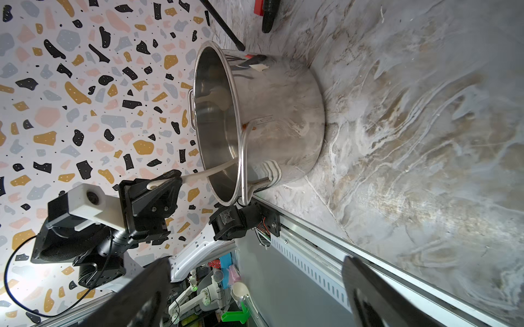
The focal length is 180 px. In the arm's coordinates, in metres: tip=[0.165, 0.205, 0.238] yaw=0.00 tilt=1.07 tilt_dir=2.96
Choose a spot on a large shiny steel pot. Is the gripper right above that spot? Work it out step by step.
Large shiny steel pot: pixel (257, 107)
Where the gripper would land: (442, 181)
Gap right in the picture ≈ -0.152 m
Gap up in the picture ≈ 0.069 m
Picture right, in the arm's axes = (cos(yaw), sin(yaw)) = (cos(0.00), sin(0.00)) = (1.000, 0.000)
Picture up, in the arm's axes = (-sin(yaw), cos(yaw)) = (0.000, 1.000)
Move = gap right · picture right + gap up · picture up = -0.152 · (1.000, 0.000) + 0.069 · (0.000, 1.000) = (-0.152, 0.069) m
New position = tip + move = (0.165, 0.205) + (-0.152, 0.069) = (0.013, 0.274) m
Distance to move = √((-0.152)² + 0.069²) = 0.167 m
Lined up (within 0.02 m)? 0.167 ≥ 0.02, so no
